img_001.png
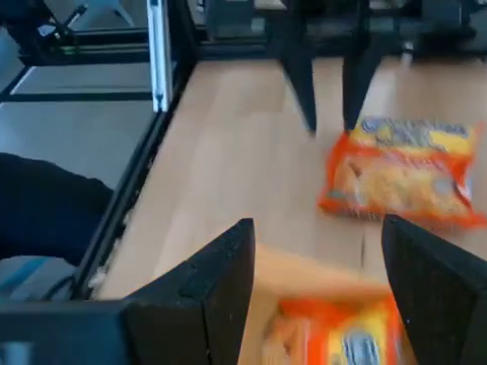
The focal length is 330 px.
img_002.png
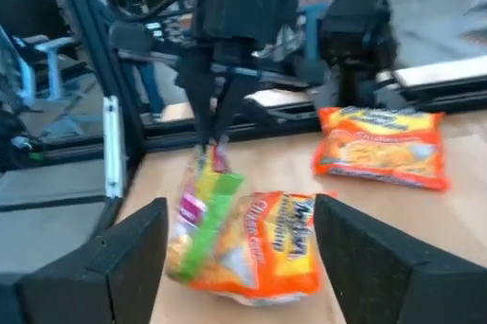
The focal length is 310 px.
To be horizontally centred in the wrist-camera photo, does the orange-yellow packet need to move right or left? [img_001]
left
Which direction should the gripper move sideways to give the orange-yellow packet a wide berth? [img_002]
left
